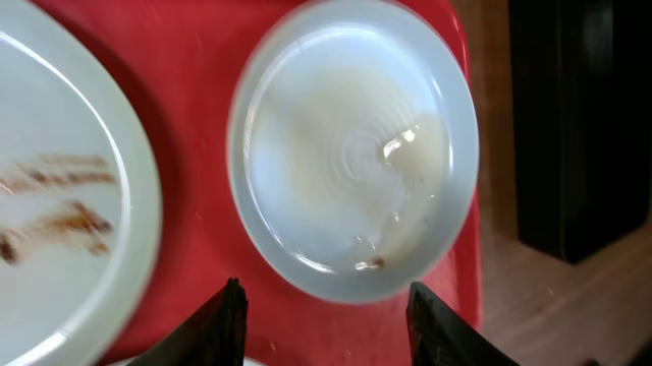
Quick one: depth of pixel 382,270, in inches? Depth: 9.0 inches.
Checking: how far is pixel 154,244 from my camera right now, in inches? Somewhere near 6.5 inches.
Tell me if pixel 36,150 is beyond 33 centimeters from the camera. nope
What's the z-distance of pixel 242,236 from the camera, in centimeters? Somewhere near 18.8 centimeters.
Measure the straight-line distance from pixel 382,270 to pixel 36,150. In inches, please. That's roughly 7.9 inches.
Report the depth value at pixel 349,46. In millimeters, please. It's roughly 206 millimeters from the lens.
